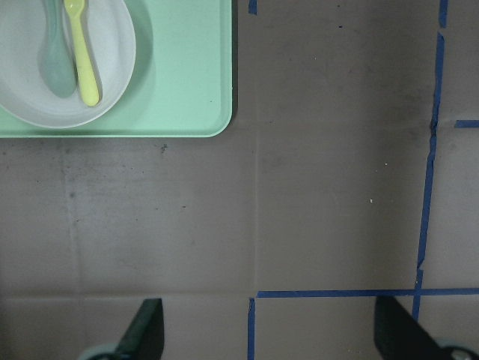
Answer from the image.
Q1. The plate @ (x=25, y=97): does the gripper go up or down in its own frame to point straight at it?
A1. Up.

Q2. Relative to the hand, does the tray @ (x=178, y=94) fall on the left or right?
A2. Left.

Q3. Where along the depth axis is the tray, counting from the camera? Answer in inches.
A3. 17.2 inches.

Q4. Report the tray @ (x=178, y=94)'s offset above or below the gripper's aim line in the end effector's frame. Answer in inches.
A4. 5.4 inches up.

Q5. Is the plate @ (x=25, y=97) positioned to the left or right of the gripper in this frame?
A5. Left.

